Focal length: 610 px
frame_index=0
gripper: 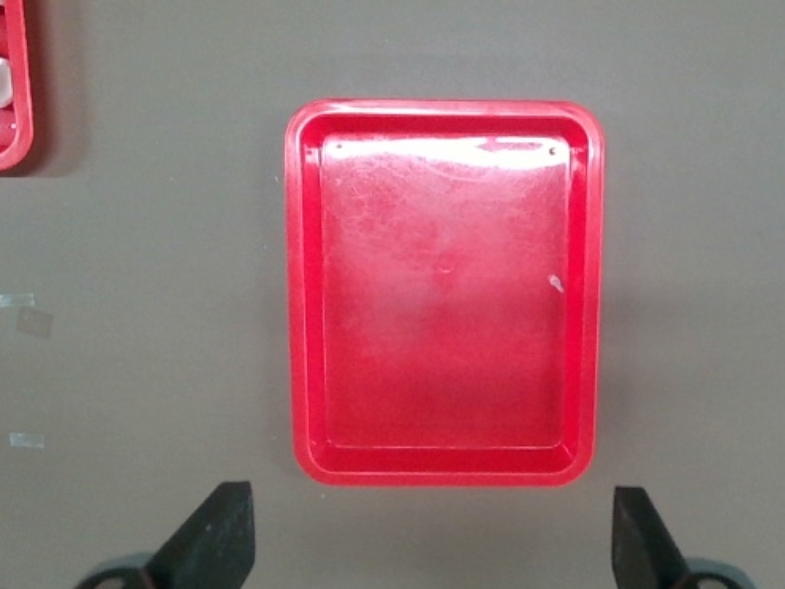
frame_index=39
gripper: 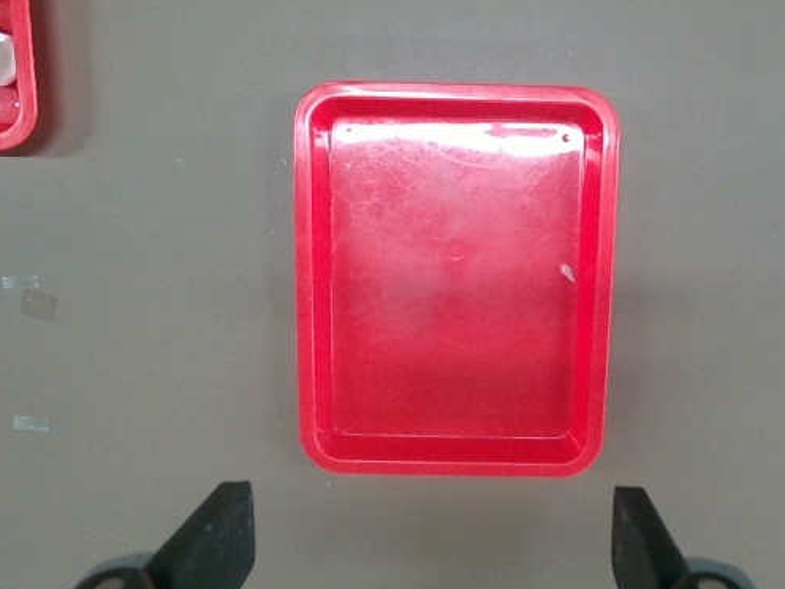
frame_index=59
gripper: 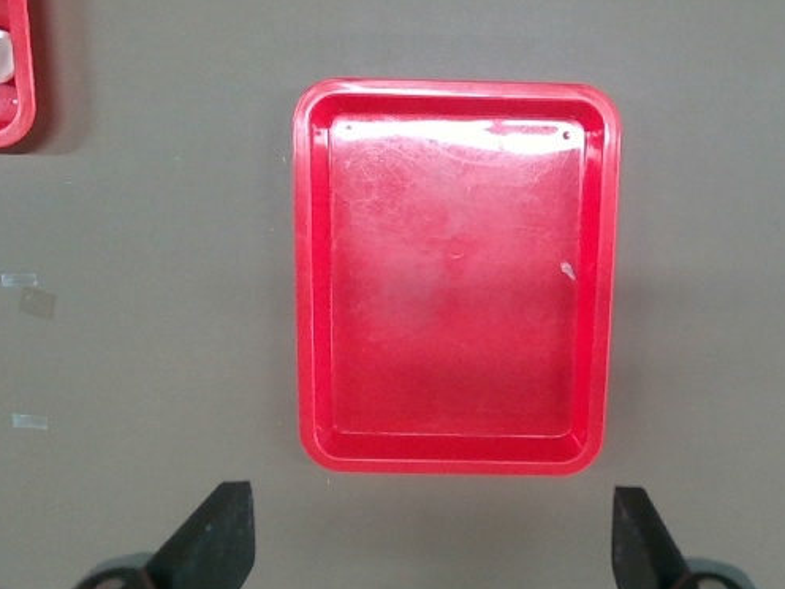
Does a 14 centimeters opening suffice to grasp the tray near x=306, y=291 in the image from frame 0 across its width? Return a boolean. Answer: False
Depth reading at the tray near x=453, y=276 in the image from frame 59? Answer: The depth is 54.2 centimeters.
